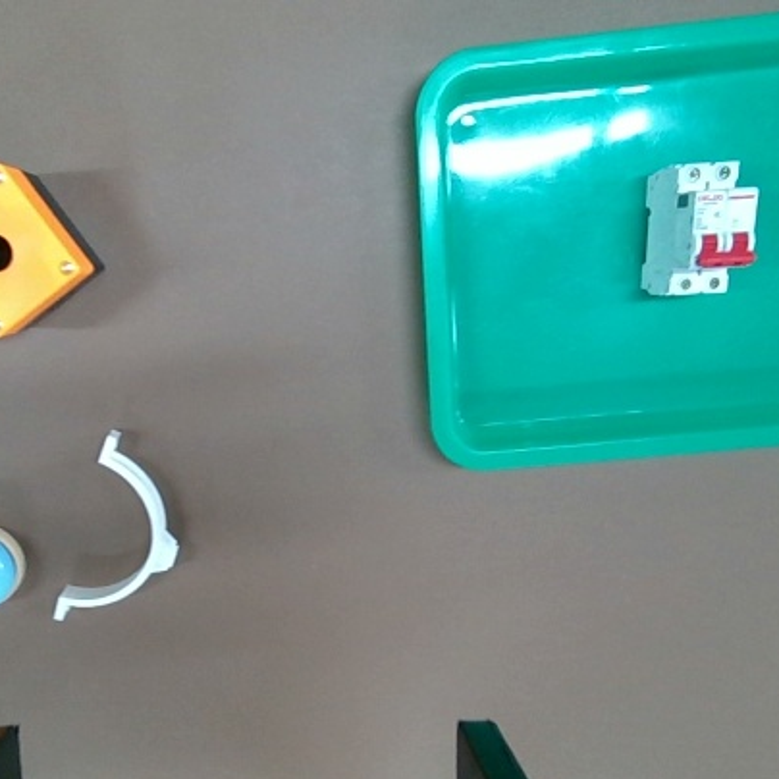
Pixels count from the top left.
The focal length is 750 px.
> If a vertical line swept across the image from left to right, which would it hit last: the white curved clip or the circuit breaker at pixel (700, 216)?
The circuit breaker
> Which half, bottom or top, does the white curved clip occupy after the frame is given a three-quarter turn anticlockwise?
Top
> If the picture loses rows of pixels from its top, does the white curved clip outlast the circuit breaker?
Yes
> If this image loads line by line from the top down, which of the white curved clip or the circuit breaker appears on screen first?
The circuit breaker
